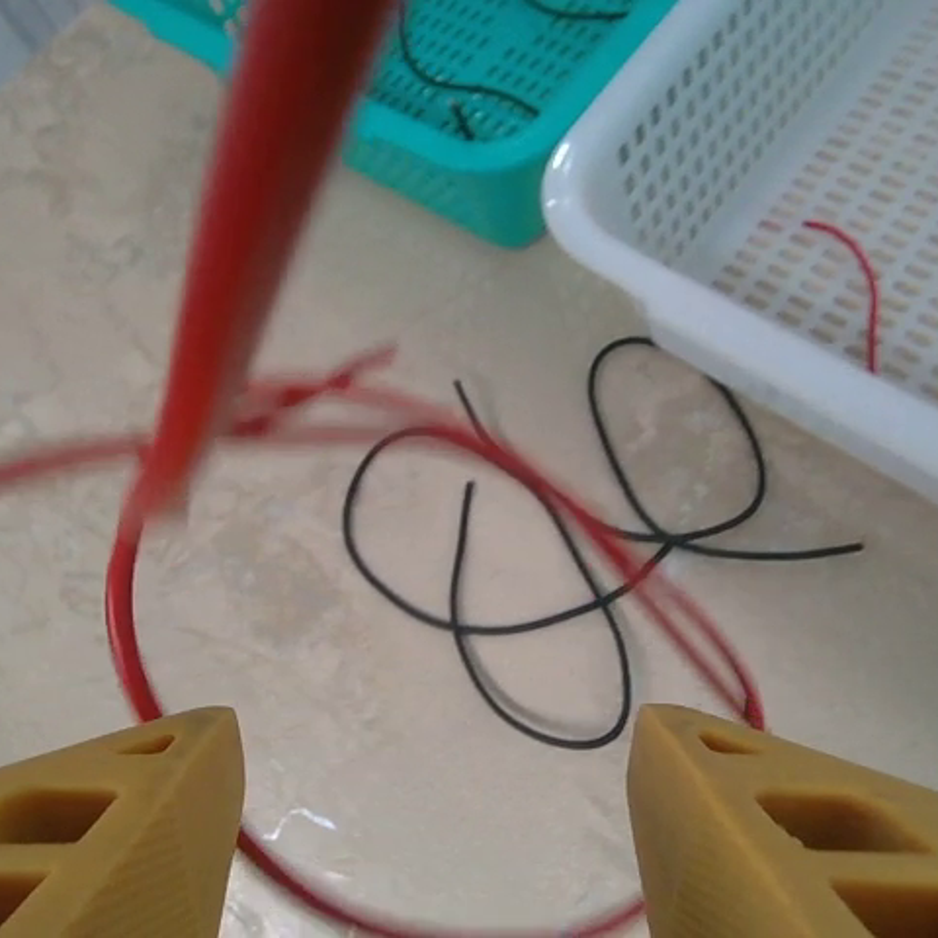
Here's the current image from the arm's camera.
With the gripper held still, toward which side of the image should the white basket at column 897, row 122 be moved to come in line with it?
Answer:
left
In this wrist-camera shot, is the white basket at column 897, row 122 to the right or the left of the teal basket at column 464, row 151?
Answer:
right
